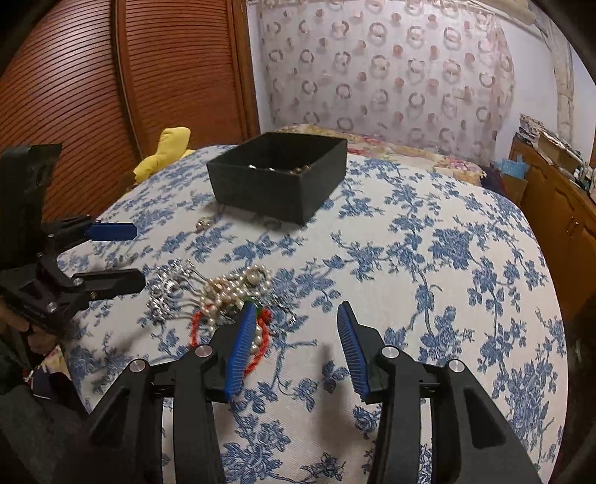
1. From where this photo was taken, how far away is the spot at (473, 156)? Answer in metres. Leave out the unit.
1.459
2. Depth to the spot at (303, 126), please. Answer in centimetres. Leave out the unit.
133.6
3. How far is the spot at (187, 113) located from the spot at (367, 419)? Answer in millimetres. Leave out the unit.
1197
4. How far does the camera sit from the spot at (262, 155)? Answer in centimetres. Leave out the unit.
32.2
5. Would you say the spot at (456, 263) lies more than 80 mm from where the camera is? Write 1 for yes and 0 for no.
1
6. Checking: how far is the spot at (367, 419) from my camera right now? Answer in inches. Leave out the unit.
4.0
